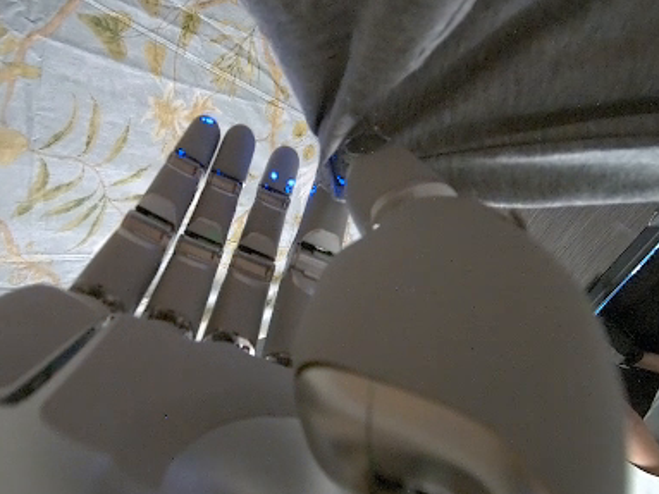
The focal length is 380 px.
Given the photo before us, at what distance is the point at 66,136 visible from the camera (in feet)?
1.332

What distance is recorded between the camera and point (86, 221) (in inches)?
18.79

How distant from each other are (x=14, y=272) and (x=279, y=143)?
17.10 inches

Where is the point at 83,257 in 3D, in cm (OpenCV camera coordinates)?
(-35.8, 1.4, 49.9)

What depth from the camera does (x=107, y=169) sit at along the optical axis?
45.9 centimetres

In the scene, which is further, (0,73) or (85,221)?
(85,221)

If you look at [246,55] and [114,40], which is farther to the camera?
[246,55]

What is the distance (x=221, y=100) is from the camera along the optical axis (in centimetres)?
52.5

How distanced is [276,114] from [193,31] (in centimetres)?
18.3

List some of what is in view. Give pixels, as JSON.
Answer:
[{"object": "cloth", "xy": [527, 49]}]

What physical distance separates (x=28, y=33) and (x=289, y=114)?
37.1 cm

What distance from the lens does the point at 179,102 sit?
0.484 m

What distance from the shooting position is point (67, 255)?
48.2 cm

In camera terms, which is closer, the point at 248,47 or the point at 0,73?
the point at 0,73

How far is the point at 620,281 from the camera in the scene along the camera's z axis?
1624 mm

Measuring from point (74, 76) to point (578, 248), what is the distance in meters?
1.796

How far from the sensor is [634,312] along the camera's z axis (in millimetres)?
1650

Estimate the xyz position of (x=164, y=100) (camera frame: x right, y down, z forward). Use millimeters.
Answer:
(-216, -176, 467)
